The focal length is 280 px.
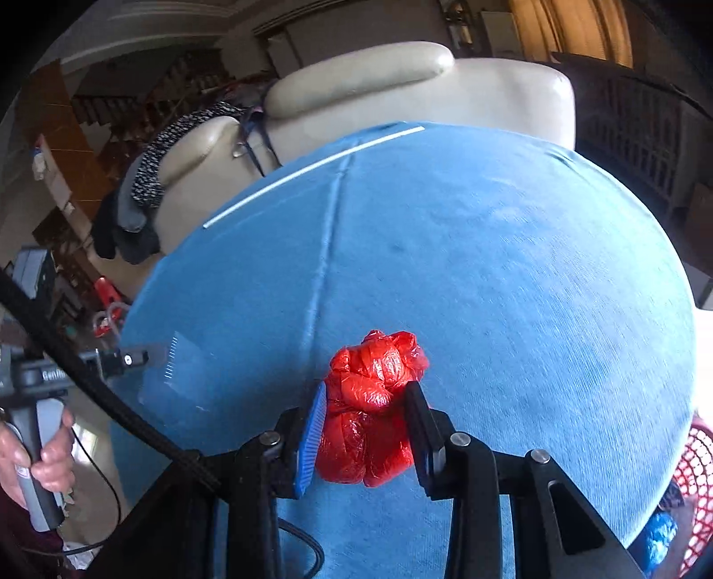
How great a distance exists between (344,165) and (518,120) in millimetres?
491

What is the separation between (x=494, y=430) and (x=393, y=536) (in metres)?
0.08

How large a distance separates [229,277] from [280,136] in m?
0.56

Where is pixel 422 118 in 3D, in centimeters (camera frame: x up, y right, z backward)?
(50.6, 15.9, -56.5)

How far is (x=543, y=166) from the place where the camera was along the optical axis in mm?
298

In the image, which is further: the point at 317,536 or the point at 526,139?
the point at 526,139

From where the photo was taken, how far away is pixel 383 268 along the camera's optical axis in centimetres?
24.4

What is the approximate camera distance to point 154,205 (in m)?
0.76

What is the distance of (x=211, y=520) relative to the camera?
5.1 centimetres

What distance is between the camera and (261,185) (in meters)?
0.57

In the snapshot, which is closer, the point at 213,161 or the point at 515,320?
the point at 515,320

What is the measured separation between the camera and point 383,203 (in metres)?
0.32

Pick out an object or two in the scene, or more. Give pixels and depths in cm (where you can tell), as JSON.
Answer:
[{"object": "red mesh basket", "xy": [698, 480]}, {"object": "crumpled red plastic bag", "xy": [369, 401], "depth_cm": 11.7}]

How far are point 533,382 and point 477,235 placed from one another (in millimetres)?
152

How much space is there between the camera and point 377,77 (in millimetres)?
481

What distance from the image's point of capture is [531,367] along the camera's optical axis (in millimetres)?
146

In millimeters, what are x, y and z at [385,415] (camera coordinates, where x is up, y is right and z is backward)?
(-46, 11, -117)

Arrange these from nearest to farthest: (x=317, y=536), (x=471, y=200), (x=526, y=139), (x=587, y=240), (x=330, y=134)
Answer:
(x=317, y=536)
(x=587, y=240)
(x=471, y=200)
(x=526, y=139)
(x=330, y=134)
